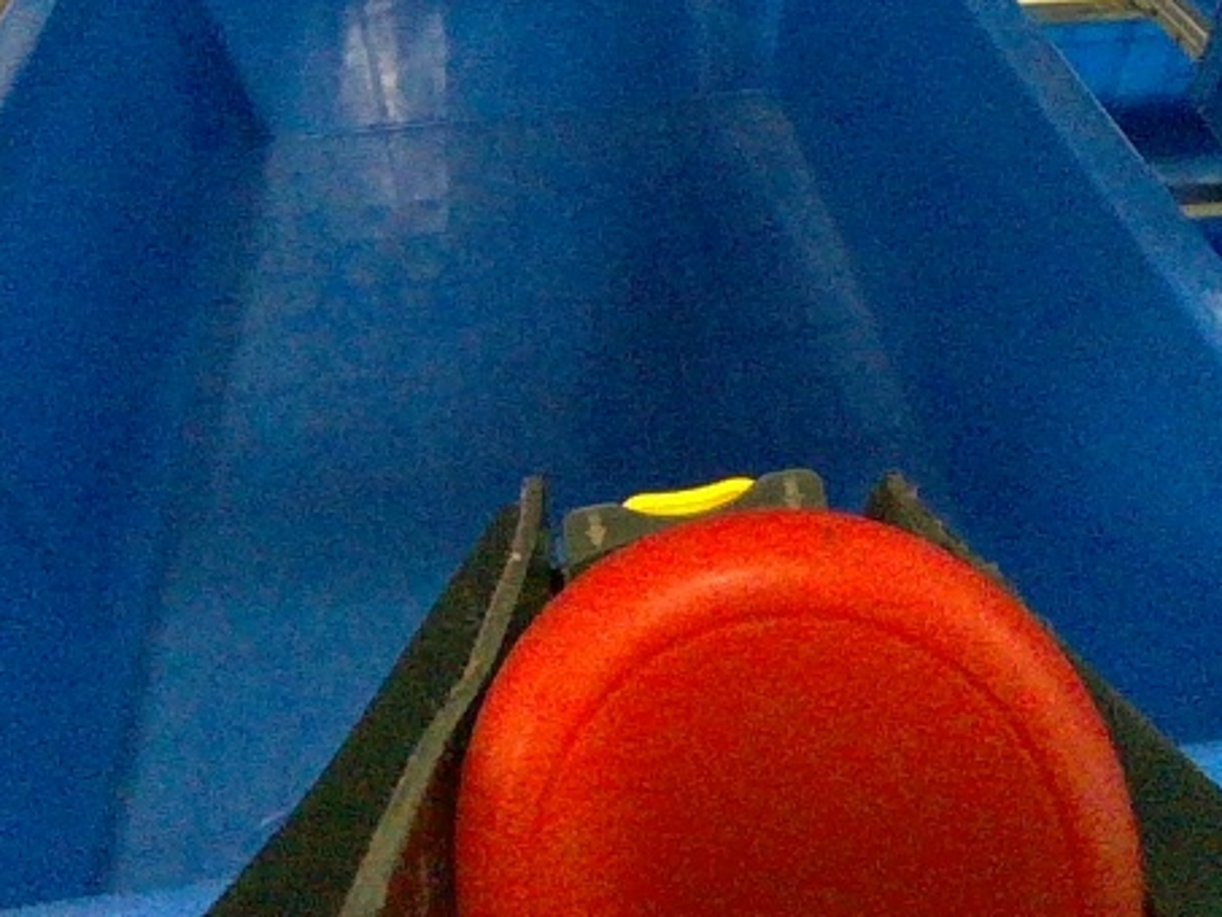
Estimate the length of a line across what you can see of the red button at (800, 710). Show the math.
Real size ≈ 3.6 cm
Opposite edges: (481, 710), (1099, 710)
Size in pixels = 1099 − 481 = 618 px
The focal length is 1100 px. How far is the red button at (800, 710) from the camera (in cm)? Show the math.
Distance from the camera = focal length × real size / size in pixels = 1100 × 3.6 / 618 = 6.4 cm
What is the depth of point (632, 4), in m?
0.590
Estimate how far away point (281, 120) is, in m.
0.612
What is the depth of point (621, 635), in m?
0.065
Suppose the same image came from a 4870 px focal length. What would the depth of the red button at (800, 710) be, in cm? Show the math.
Distance from the camera = focal length × real size / size in pixels = 4870 × 3.6 / 618 = 28.4 cm
